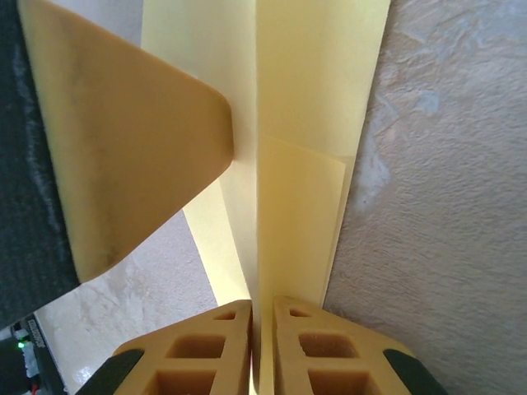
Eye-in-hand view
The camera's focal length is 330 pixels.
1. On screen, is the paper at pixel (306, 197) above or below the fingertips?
In the image, the paper at pixel (306, 197) is above the fingertips.
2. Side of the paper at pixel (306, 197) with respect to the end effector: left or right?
Easy: right.
